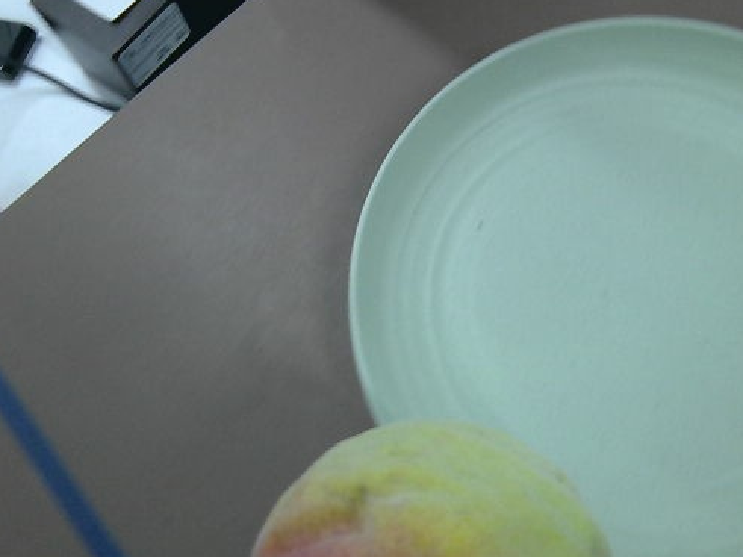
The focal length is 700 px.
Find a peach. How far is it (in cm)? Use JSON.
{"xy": [422, 519], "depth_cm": 13.7}
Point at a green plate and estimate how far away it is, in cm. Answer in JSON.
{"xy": [604, 265], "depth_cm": 29.6}
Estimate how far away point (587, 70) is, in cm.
31.7
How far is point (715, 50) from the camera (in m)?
0.306
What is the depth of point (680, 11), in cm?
34.4
